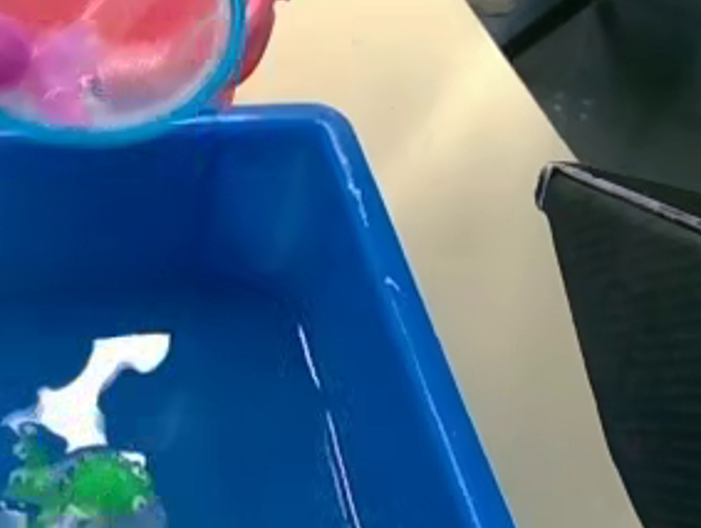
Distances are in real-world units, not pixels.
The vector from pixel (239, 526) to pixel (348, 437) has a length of 3.7 cm.
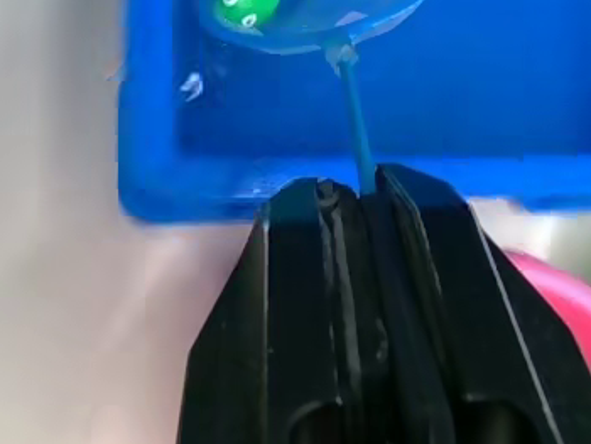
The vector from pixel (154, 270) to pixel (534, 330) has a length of 17.4 cm.
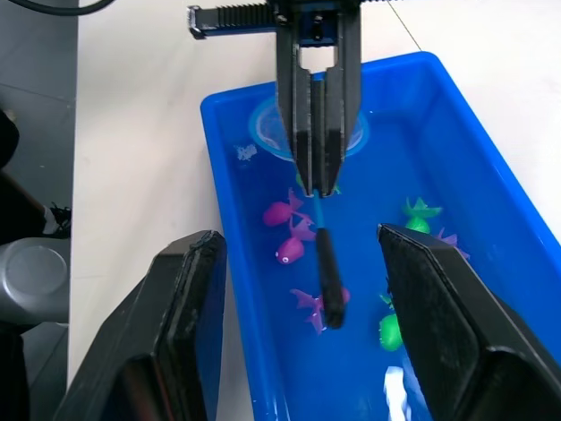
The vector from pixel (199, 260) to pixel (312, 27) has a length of 11.3 cm.
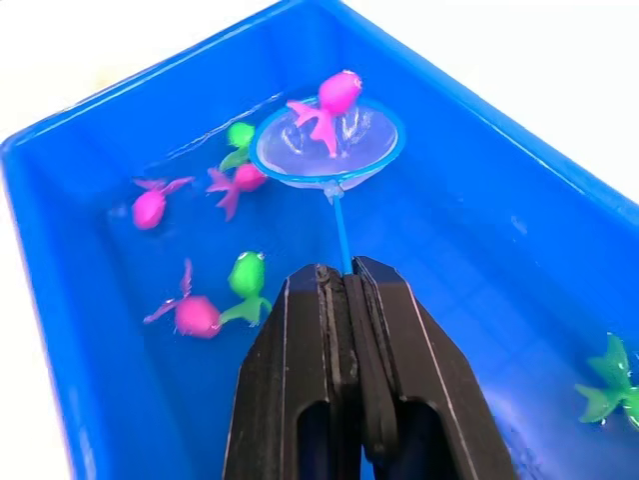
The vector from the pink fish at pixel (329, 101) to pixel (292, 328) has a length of 14.5 cm.
